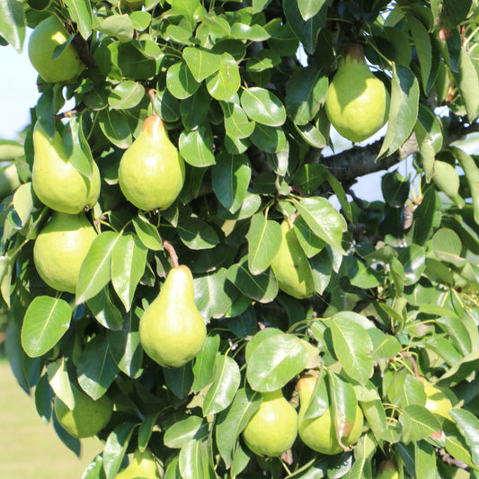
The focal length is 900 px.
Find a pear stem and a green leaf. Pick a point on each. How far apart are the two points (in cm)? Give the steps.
Pear stem: at (172, 253), depth ≈ 89.8 cm
Green leaf: at (401, 110), depth ≈ 88.7 cm
Difference across the image ≈ 26.8 cm
Depth difference = 89.8 - 88.7 = 1.1 cm
Distance = √(difference across the image² + depth difference²) = √(26.8² + 1.1²) = 26.8 cm
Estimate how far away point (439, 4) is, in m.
0.829
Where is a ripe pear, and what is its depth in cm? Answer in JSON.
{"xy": [173, 322], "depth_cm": 84.4}
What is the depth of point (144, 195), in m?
0.847
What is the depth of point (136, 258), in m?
0.864
